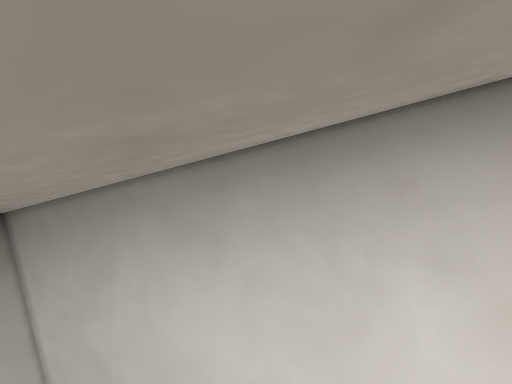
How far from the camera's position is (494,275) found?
0.865 metres

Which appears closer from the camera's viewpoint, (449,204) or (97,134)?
(97,134)

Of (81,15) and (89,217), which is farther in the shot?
(89,217)

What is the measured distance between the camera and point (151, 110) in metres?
0.405

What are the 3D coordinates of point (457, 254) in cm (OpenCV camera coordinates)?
(58.1, 18.0, 89.2)

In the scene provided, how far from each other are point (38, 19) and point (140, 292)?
1.344m

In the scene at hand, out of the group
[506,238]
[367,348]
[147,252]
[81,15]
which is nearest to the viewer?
[81,15]

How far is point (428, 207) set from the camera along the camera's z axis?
2.971 feet

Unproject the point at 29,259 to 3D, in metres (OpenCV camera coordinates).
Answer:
(-1.173, 0.350, 1.603)

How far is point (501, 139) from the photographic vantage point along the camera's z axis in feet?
2.703

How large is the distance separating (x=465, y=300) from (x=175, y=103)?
3.183 feet

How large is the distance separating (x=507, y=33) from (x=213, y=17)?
42.2 cm

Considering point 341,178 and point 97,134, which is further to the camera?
point 341,178

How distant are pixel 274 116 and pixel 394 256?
2.028 feet

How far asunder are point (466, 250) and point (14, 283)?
2.033m

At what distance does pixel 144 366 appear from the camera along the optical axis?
4.574 feet

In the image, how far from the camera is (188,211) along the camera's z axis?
1212 millimetres

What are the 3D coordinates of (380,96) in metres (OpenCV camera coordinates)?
(0.269, -0.206, 0.668)

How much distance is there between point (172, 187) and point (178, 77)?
952mm

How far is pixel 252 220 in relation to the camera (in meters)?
1.116

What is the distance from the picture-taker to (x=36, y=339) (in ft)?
5.447

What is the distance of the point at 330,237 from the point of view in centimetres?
102.0

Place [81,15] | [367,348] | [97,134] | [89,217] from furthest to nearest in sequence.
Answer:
[89,217], [367,348], [97,134], [81,15]
